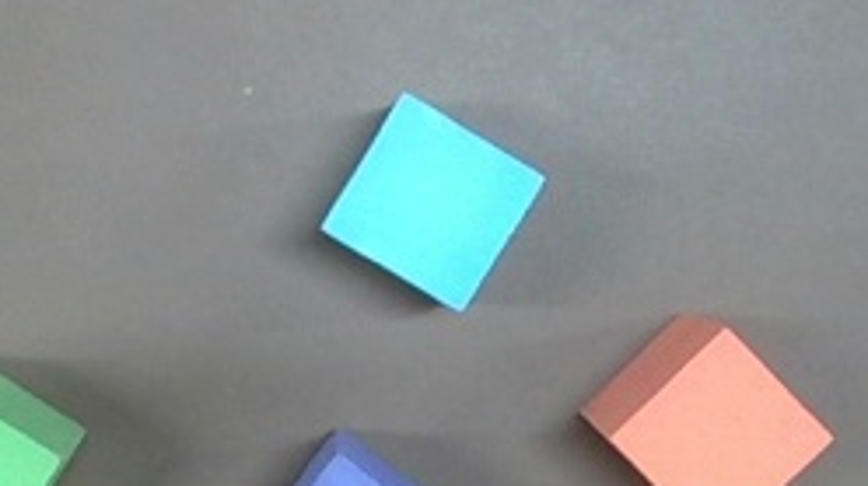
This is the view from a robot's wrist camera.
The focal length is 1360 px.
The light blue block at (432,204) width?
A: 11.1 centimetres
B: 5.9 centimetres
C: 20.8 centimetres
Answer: B
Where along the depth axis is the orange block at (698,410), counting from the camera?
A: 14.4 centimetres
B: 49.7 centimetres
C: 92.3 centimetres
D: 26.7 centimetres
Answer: B
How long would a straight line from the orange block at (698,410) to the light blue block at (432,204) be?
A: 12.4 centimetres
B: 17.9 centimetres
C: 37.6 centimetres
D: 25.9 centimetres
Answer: A
